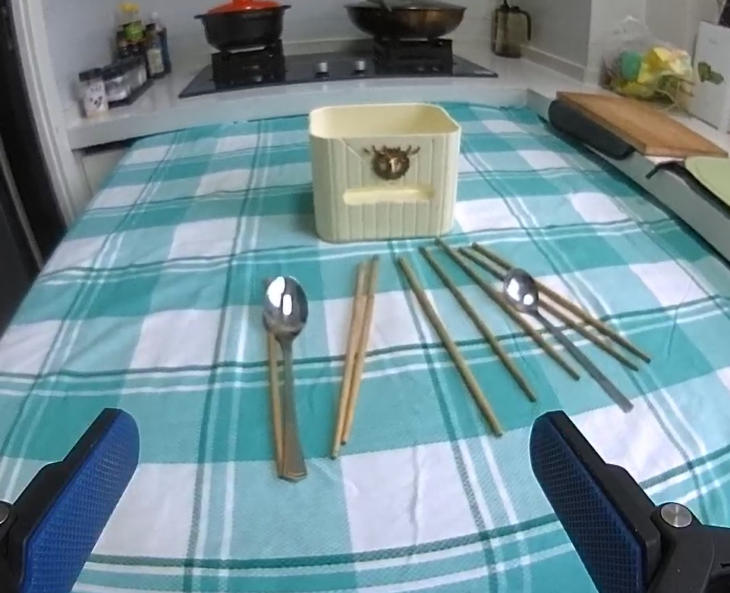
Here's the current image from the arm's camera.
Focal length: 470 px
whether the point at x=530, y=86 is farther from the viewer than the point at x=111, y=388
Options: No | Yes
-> Yes
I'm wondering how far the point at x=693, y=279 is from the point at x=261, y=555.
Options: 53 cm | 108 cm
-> 53 cm
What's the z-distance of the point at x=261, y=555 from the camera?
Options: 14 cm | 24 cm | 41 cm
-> 24 cm
